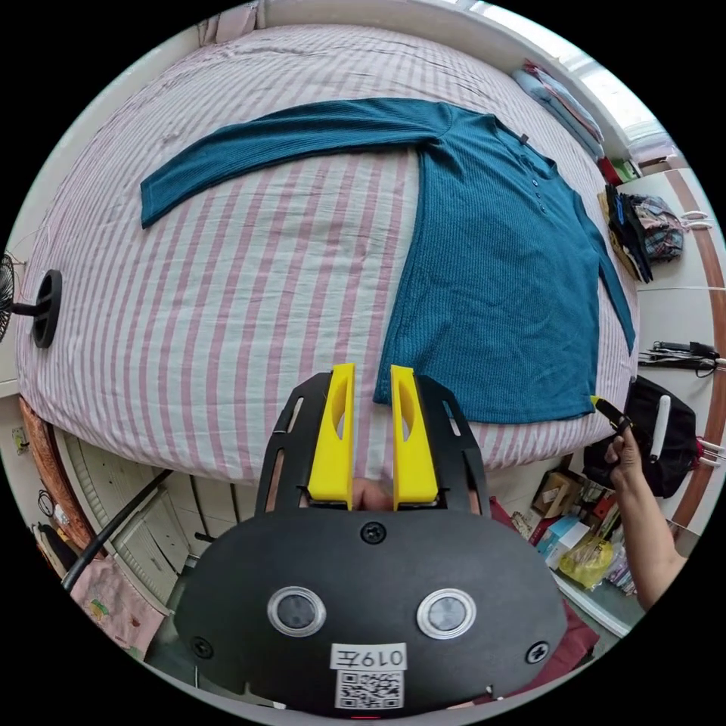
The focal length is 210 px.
Which one is closer to the lens, the spot at pixel column 532, row 305 or the spot at pixel column 273, row 217, in this image? Reply in plain English.
Of the two, the spot at pixel column 532, row 305 and the spot at pixel column 273, row 217, the one nearest the camera is the spot at pixel column 273, row 217.
Along the viewing direction, how far away is the spot at pixel column 479, row 210? Answer in m. Reply in plain English.
The camera depth at the spot at pixel column 479, row 210 is 0.280 meters.
How much deeper does the spot at pixel column 517, row 437 sit in the image than the spot at pixel column 245, row 224? Answer in m. Reply in plain English.
The distance from the camera to the spot at pixel column 517, row 437 minus the distance to the spot at pixel column 245, row 224 comes out to 0.102 meters.
how far away is the spot at pixel column 253, row 464 from the camera in this shot
Answer in m. Reply in plain English.
Looking through the camera, the spot at pixel column 253, row 464 is about 0.253 meters away.
What depth does the camera see the spot at pixel column 361, row 397 at? Answer in m. Reply in plain English.
The depth of the spot at pixel column 361, row 397 is 0.276 meters.
In the actual world, the spot at pixel column 532, row 305 is how far from the spot at pixel column 273, row 217? Answer in m. Reply in plain English.
The segment joining the spot at pixel column 532, row 305 and the spot at pixel column 273, row 217 has a length of 0.456 meters.
